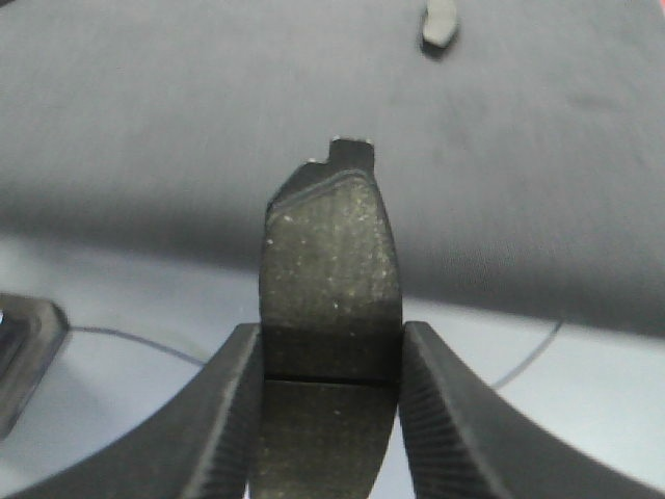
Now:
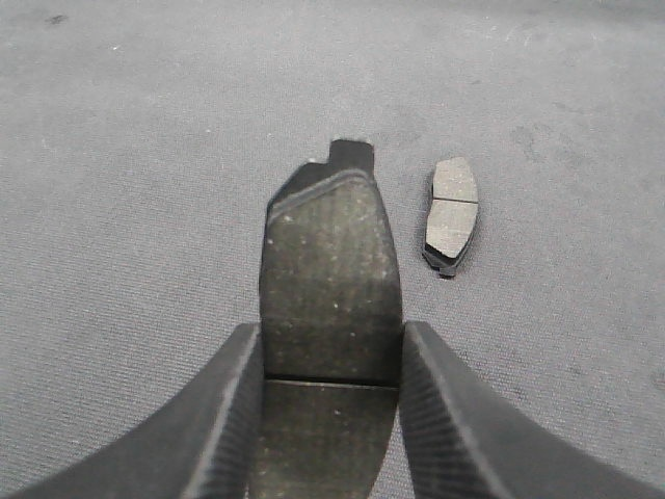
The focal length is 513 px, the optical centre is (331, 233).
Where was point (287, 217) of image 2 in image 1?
moved
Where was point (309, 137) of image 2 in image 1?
out of view
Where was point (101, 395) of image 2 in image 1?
[212, 119]
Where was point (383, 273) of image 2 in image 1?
moved
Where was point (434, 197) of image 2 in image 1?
[428, 14]
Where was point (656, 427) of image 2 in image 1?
[571, 120]
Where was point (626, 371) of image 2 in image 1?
[554, 97]
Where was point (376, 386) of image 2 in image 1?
moved
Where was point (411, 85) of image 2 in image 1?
out of view
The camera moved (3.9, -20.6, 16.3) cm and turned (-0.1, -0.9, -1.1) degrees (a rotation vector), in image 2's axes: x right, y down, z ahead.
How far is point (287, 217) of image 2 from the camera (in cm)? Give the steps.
Same point in image 1: it moved, so can't triangulate
Depth ~ 12.0 cm
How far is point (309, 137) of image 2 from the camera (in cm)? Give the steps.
Same point in image 1: out of view, so can't triangulate
Depth ~ 45.2 cm
